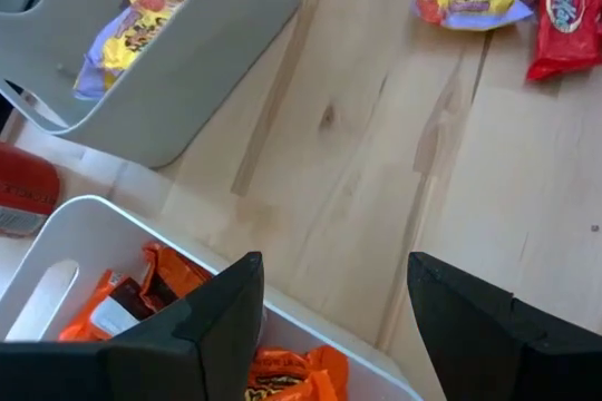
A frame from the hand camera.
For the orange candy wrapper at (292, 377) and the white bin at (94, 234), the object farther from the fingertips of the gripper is the white bin.
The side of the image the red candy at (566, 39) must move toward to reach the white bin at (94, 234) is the left.
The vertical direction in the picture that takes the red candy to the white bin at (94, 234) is down.
